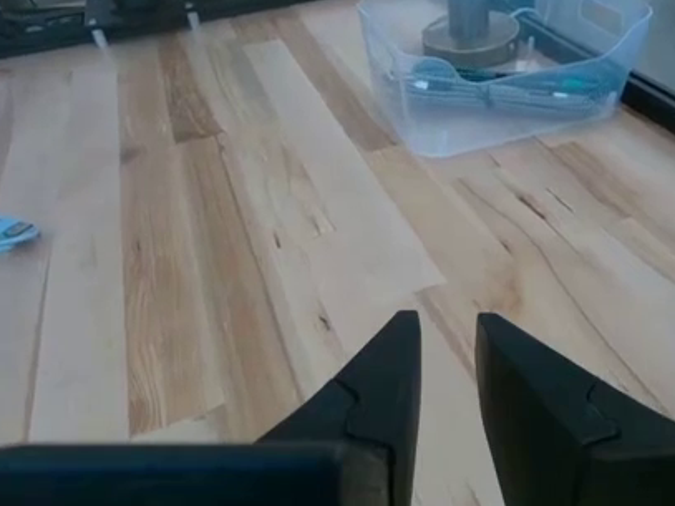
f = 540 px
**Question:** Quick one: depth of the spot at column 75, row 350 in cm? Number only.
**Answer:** 29.7

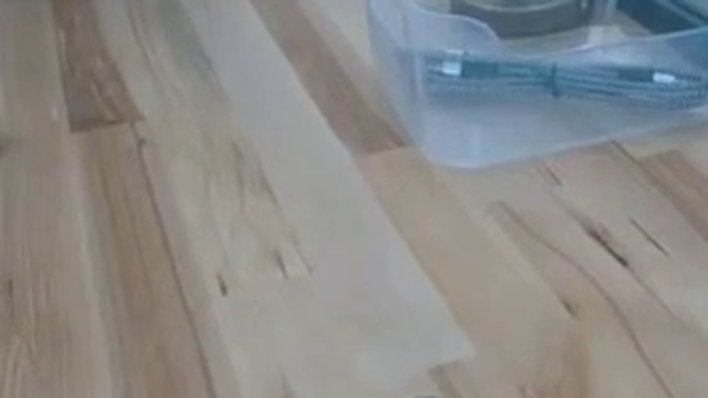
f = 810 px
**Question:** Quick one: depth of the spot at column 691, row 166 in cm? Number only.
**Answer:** 38.4

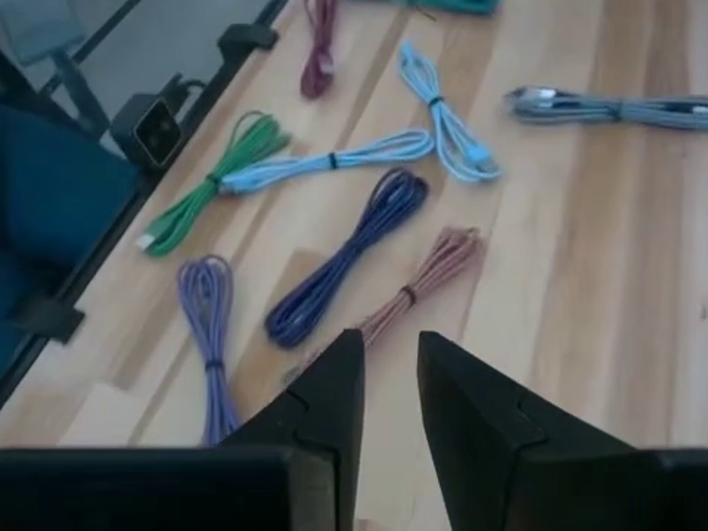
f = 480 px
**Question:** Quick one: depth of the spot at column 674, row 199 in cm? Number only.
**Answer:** 34.1

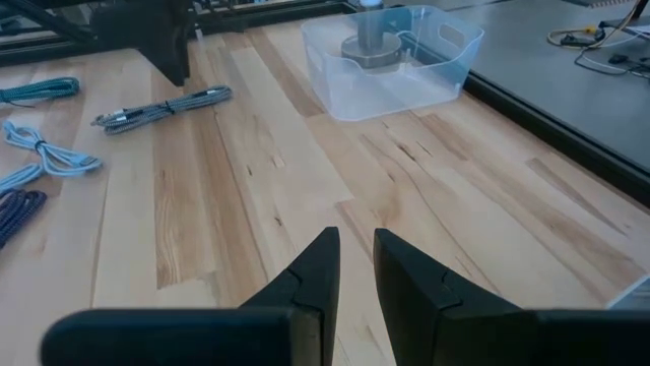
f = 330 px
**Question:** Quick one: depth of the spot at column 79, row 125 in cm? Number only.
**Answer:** 40.6

